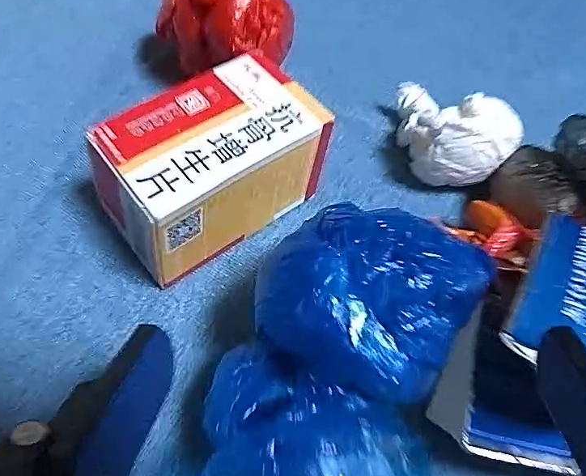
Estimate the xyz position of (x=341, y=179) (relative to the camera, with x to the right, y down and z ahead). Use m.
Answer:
(0.022, -0.027, 0.228)

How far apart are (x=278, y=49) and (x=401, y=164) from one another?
84 mm

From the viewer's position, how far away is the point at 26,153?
0.667 feet

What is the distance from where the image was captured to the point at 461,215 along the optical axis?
0.750ft

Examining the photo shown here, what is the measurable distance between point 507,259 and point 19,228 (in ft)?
0.642

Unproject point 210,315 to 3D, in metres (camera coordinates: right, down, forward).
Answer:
(-0.031, 0.029, 0.182)

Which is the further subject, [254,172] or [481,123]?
[481,123]

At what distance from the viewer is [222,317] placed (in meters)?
0.182

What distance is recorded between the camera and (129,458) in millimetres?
91

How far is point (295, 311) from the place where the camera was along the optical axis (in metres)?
0.133

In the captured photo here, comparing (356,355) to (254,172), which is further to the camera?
(254,172)

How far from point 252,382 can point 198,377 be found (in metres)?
0.044

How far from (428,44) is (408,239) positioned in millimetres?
217

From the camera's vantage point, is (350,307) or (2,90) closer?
(350,307)

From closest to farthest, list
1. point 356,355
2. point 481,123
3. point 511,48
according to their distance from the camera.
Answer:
point 356,355 → point 481,123 → point 511,48

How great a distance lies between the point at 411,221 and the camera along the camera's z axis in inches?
5.84

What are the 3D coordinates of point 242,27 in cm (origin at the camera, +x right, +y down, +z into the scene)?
(-2.2, -8.6, 19.3)

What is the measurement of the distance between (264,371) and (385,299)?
0.038 metres

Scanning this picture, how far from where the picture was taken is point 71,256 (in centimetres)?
18.2

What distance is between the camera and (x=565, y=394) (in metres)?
0.089

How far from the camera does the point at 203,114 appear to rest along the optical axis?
172 millimetres

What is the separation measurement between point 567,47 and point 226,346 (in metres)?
0.374

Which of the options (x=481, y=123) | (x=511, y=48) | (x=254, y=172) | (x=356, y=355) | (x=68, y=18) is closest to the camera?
(x=356, y=355)
